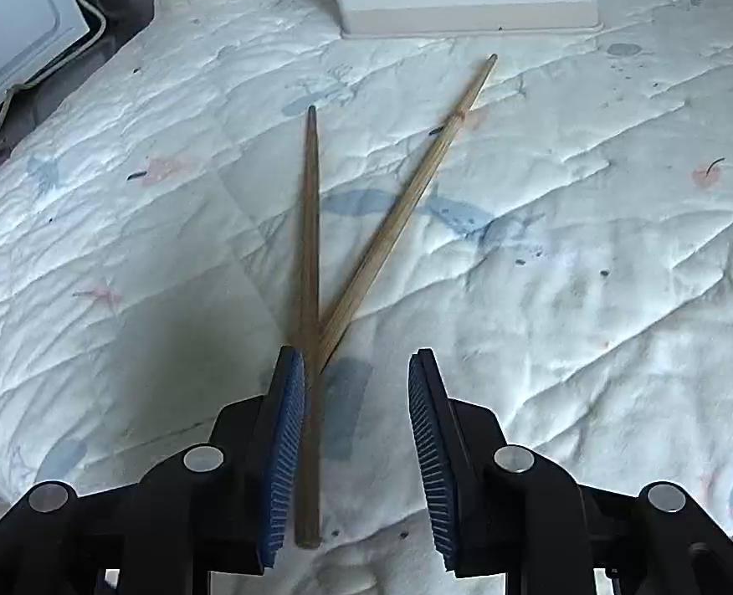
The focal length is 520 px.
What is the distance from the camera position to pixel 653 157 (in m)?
0.204

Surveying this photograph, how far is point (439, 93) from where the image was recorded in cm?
27.1

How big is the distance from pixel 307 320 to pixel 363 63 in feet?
0.664

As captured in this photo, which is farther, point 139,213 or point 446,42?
point 446,42

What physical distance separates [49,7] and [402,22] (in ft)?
1.620

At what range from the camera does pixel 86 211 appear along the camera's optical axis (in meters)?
0.276

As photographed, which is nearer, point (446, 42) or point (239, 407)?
point (239, 407)

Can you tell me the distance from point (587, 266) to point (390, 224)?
8.2 centimetres

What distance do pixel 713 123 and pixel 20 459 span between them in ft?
1.183

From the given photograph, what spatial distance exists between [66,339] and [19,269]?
84 mm

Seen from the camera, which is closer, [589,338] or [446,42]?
[589,338]

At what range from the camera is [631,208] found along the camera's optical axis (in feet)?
0.622

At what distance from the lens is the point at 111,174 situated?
0.968 feet

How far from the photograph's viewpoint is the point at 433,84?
27.7 centimetres

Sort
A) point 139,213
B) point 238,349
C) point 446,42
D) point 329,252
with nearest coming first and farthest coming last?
point 238,349 → point 329,252 → point 139,213 → point 446,42

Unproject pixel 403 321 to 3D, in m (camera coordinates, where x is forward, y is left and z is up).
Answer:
(0.183, -0.013, -0.009)

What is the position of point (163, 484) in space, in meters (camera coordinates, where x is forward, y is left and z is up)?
(0.074, 0.032, -0.031)

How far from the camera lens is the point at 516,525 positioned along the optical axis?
7.3cm

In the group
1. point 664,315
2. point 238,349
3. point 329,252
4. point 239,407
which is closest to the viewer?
point 239,407

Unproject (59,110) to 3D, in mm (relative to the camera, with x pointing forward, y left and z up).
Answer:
(410, 298, 173)

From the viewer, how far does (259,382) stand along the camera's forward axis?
181 millimetres

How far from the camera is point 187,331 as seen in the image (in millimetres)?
202

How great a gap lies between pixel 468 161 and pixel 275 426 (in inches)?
6.84
